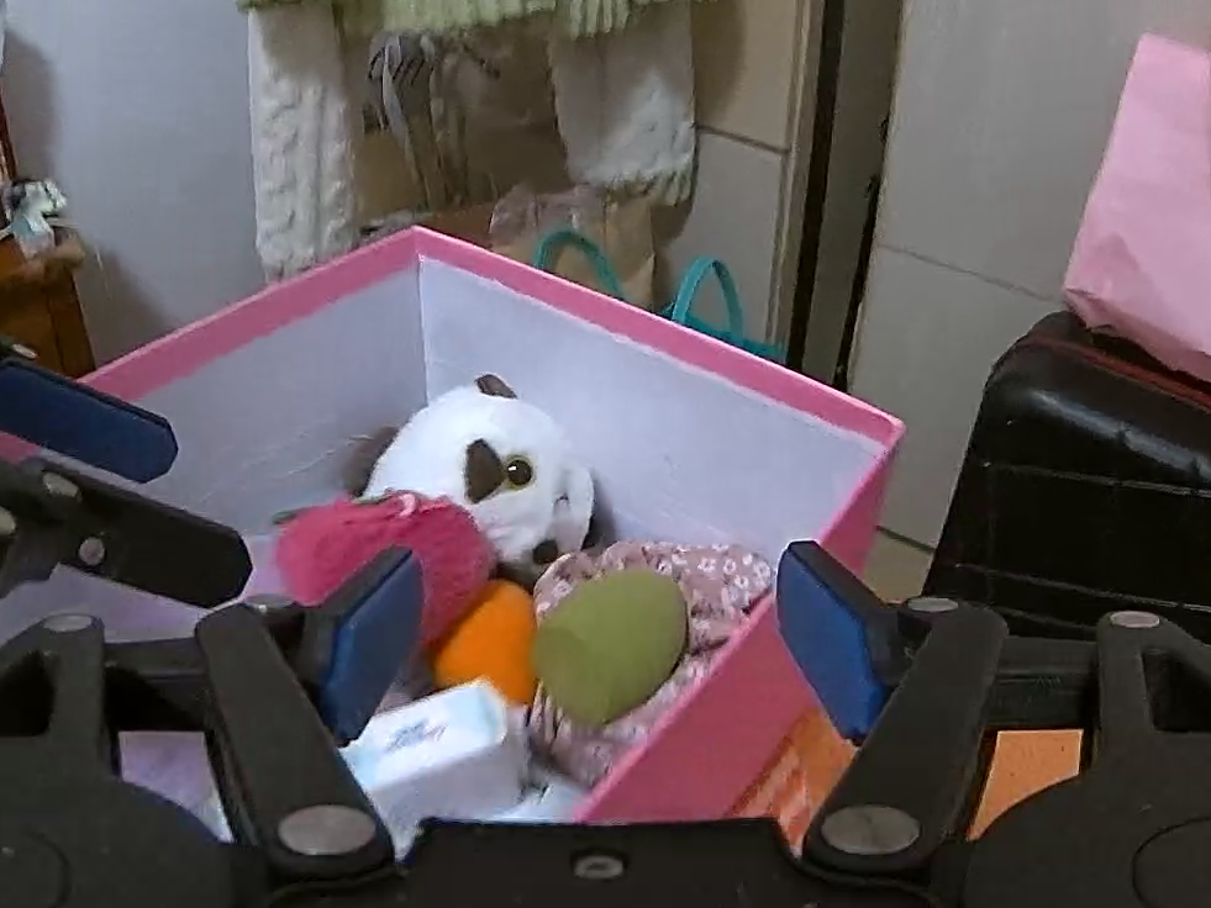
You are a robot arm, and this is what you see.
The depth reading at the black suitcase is 68.9 cm.
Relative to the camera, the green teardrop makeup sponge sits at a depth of 25.9 cm.
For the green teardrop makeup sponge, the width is 4.9 cm.
